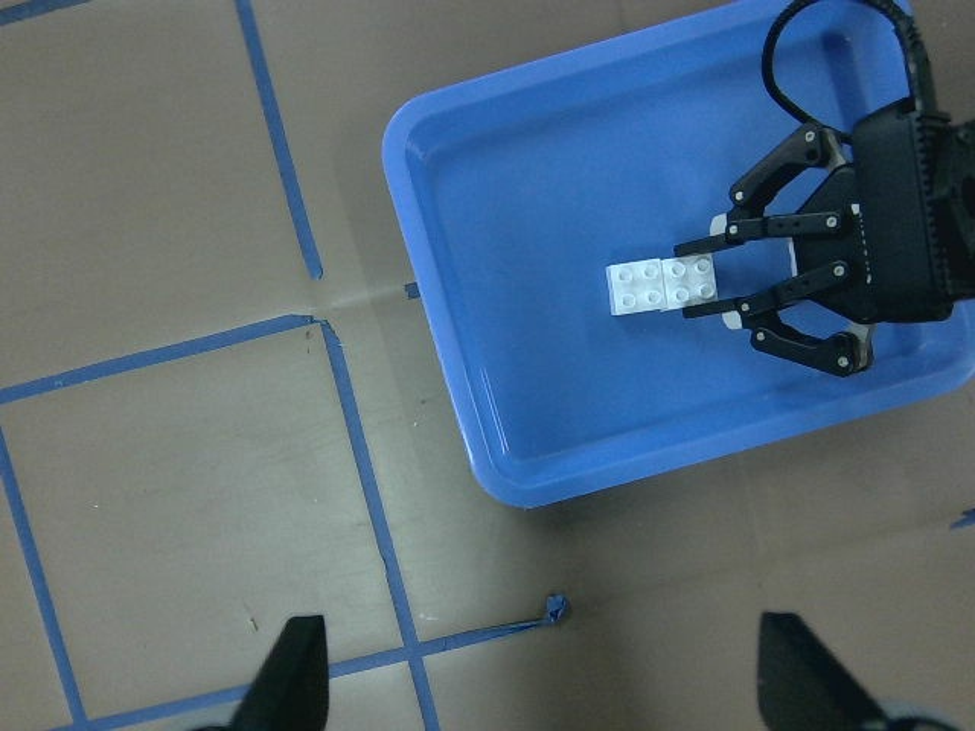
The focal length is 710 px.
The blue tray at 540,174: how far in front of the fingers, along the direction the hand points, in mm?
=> 322 millimeters
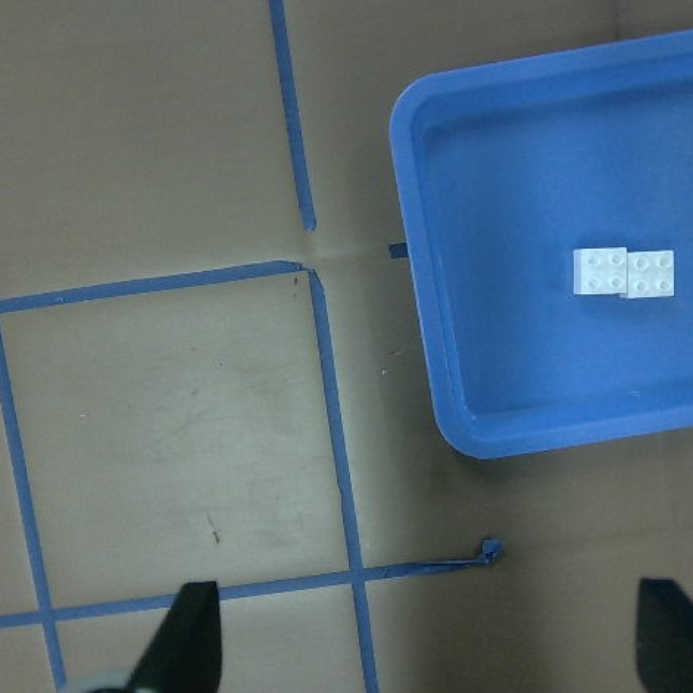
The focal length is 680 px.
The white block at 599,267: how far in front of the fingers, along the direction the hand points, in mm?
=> 329 millimeters
